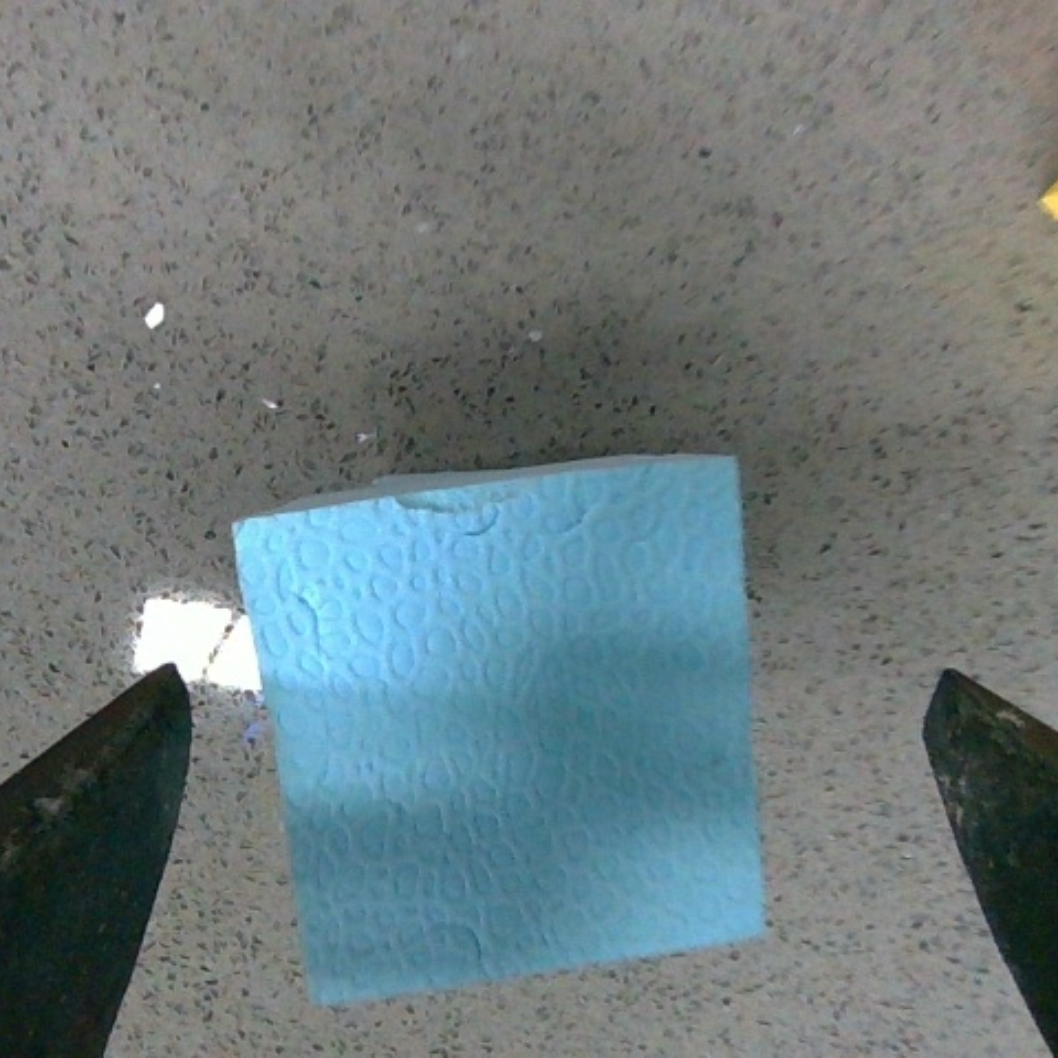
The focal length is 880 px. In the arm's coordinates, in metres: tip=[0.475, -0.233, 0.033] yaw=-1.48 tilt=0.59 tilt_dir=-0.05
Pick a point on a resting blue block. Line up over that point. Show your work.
Resting blue block: at (505, 655)
Spot straight below the gripper: (557, 701)
Error right in the picture: about -0.007 m
Error up in the picture: about 0.006 m
Picture right, in the arm's axes = (cos(yaw), sin(yaw)) = (cos(-1.48), sin(-1.48)) = (0.091, -0.996)
Picture up, in the arm's axes = (-sin(yaw), cos(yaw)) = (0.996, 0.091)
Move = error right * picture right + error up * picture up = -0.007 * (0.091, -0.996) + 0.006 * (0.996, 0.091) = (0.005, 0.008) m
New position = tip + move = (0.475, -0.233) + (0.005, 0.008) = (0.480, -0.225) m
Length of the move = sqrt(0.005^2 + 0.008^2) = 0.009 m
Lined up before moving (within 0.02 m)? 0.009 < 0.02, so yes
